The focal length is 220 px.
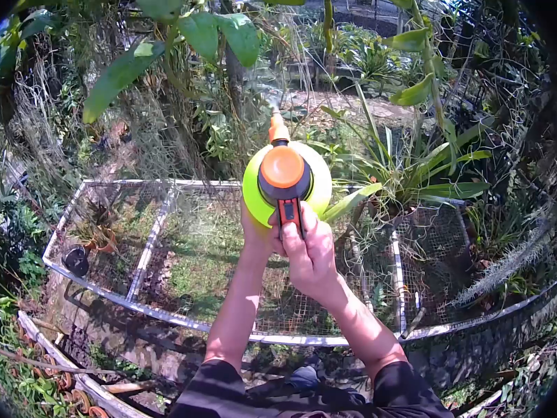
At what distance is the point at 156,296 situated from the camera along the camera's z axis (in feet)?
4.686

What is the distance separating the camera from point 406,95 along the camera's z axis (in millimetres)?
106

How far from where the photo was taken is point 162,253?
166.5cm

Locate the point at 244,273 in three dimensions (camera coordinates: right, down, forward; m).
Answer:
(-0.063, 0.120, 0.382)

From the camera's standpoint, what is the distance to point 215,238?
71.58 inches

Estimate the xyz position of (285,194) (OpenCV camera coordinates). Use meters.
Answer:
(0.007, -0.014, 0.213)

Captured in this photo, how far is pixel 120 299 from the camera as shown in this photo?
33.73 inches

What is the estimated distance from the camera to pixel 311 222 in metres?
0.225

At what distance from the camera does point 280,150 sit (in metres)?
0.157

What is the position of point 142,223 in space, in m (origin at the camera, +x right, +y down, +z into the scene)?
(-1.414, 0.141, 1.904)

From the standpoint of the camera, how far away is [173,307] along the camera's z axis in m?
1.373

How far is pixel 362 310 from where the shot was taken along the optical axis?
0.274m
